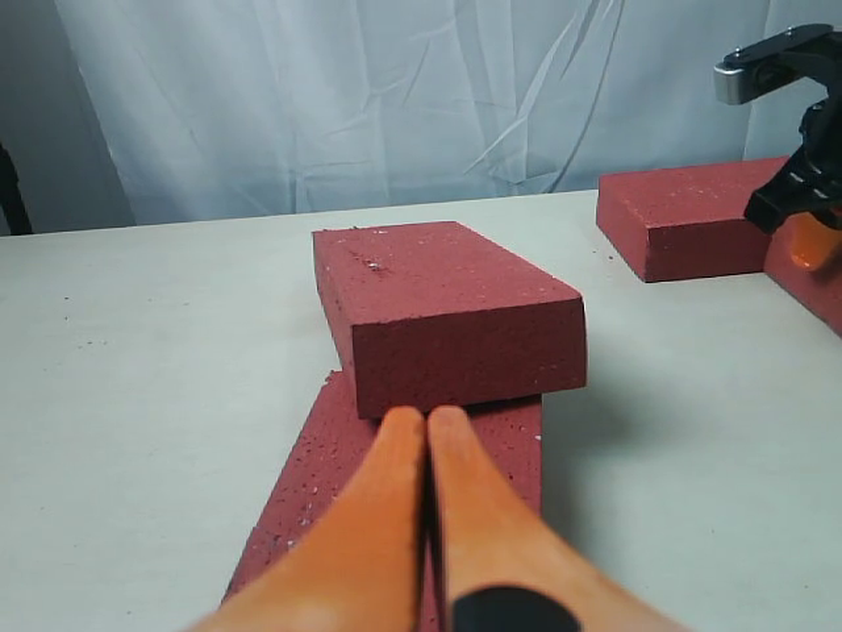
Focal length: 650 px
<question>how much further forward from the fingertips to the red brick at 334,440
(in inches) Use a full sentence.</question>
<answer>Projected onto the approach axis, the distance from the fingertips to the red brick at 334,440 comes to 6.1 inches.</answer>
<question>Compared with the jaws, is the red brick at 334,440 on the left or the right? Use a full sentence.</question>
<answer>In this image, the red brick at 334,440 sits on the gripper's left.</answer>
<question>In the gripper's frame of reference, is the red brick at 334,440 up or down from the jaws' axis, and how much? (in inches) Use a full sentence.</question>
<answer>In the gripper's own frame, the vertical correction needed to align with the red brick at 334,440 is 4.0 inches down.</answer>
